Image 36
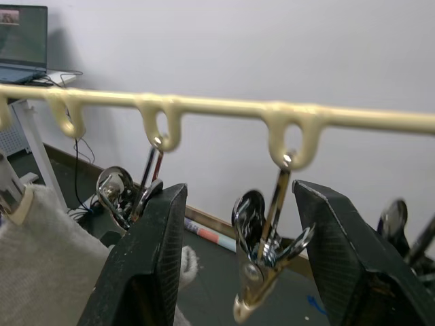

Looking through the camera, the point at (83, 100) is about 11.8 cm away.
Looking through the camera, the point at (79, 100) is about 11.8 cm away.
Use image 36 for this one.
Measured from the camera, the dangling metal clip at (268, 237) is 10.1 cm away.
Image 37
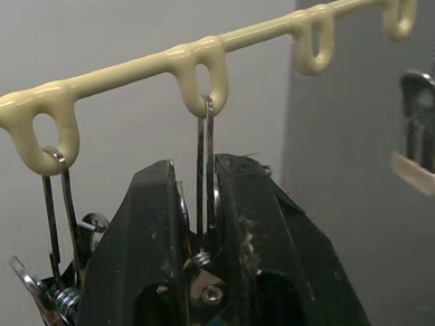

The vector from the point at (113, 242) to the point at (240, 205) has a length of 2.3 cm.
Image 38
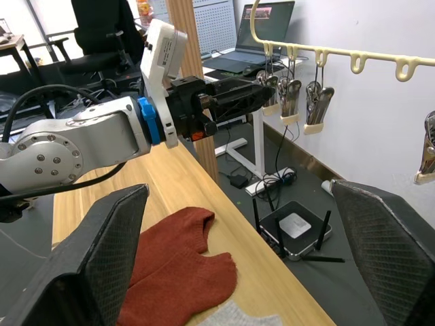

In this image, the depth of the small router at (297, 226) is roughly 108.9 cm.
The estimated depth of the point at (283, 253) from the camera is 101.4 cm.
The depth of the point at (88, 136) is 23.2 cm.
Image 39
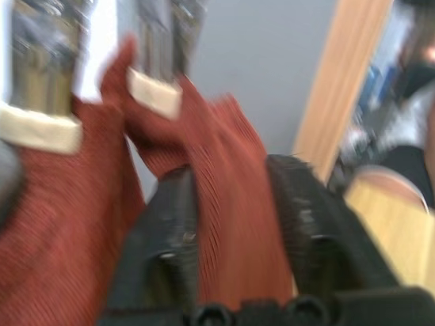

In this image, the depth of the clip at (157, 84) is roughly 9.1 cm.
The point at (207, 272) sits 8.8 cm from the camera.
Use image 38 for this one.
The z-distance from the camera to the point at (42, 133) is 22.0 cm.
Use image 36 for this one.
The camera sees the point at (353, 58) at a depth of 58.8 cm.
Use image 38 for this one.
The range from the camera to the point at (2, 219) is 23.7 cm.
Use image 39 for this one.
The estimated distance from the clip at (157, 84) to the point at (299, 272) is 6.4 cm.
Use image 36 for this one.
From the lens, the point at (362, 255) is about 6.0 cm away.
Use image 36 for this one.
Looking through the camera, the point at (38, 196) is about 14.3 cm away.
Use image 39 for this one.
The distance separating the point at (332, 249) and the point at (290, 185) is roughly 2.0 cm.
